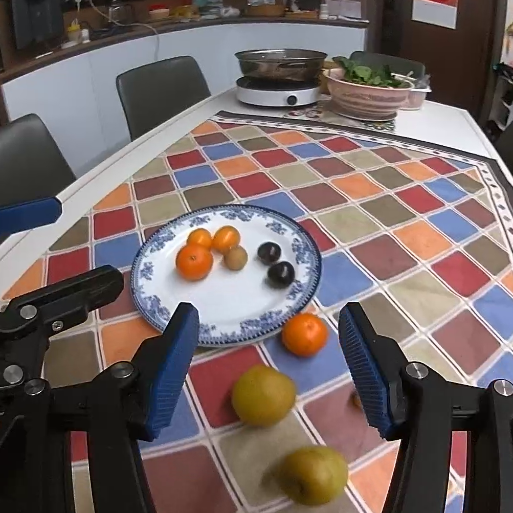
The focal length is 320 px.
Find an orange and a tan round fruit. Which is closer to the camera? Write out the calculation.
Orange: at (305, 332), depth ~ 25.9 cm
Tan round fruit: at (262, 397), depth ~ 20.3 cm
Depths: 20.3 < 25.9
Closer: tan round fruit
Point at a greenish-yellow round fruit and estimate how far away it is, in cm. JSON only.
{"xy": [313, 475], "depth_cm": 15.3}
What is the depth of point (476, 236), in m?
0.401
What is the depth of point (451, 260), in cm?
36.4
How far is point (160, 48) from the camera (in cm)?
128.4
